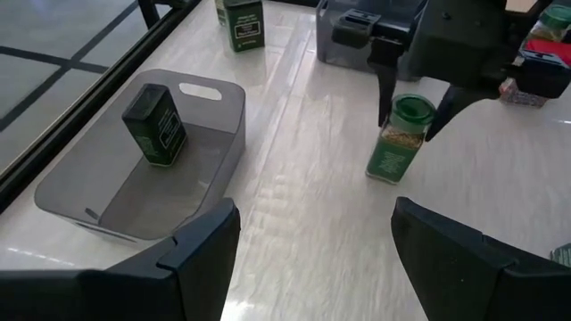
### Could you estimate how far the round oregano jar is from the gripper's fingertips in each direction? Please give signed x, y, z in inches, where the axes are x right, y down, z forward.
4.2, -1.5, 8.4

